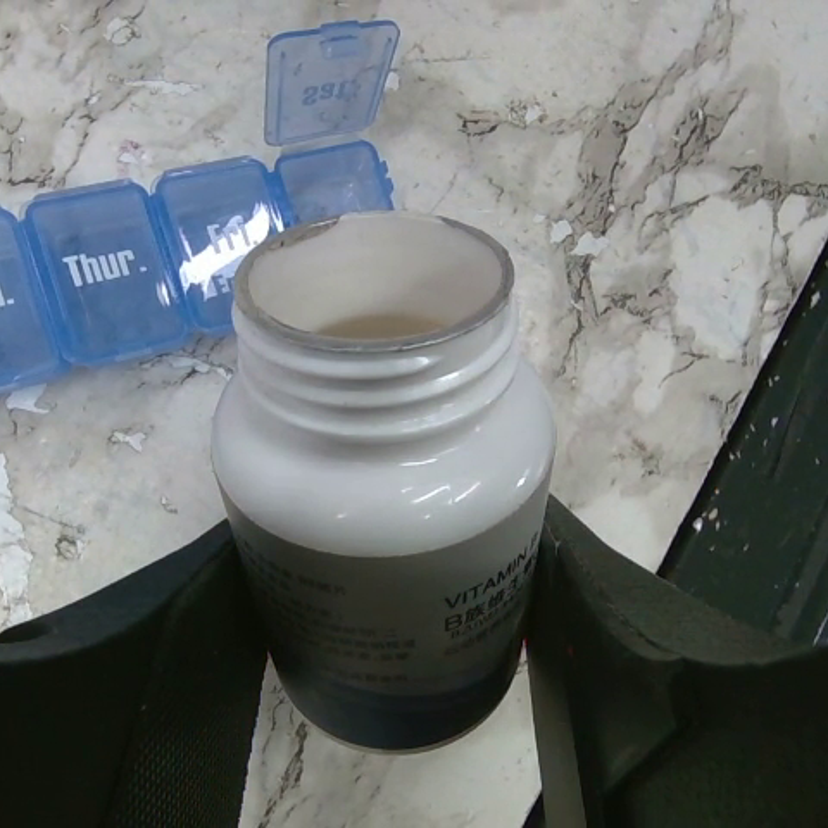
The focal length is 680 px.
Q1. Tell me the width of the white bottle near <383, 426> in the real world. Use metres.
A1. I'd say 0.046 metres.

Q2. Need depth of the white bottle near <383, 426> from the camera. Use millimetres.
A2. Its depth is about 80 millimetres.

